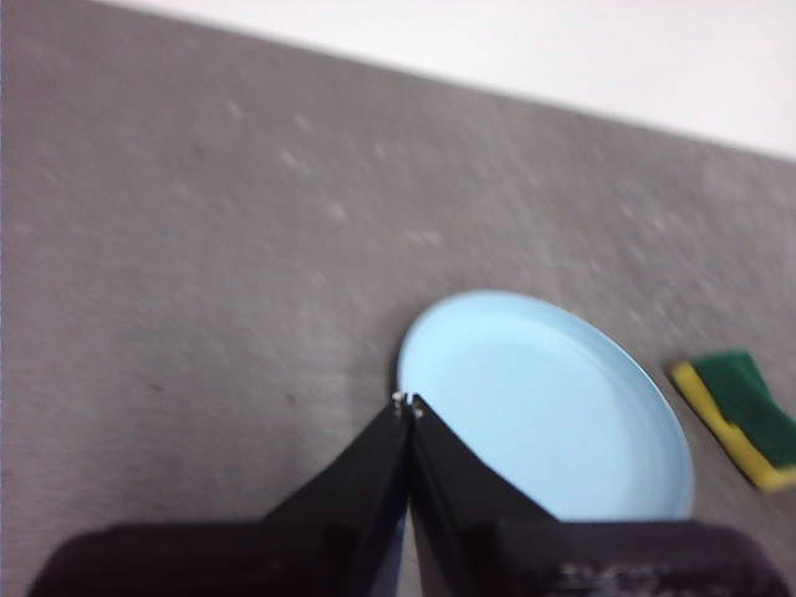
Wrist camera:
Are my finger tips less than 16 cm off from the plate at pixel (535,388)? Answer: No.
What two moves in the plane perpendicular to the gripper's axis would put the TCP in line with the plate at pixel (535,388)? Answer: Right: 9.0 cm, down: 12.7 cm.
